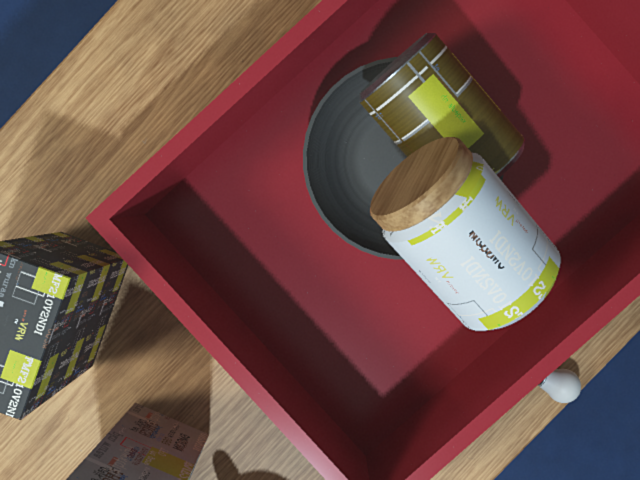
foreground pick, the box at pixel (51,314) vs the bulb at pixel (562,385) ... box
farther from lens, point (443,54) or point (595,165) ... point (595,165)
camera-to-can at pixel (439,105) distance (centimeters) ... 59.1
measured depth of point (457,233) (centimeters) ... 53.3
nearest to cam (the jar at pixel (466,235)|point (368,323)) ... jar at pixel (466,235)
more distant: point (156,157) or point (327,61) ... point (327,61)
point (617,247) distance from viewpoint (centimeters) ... 67.4
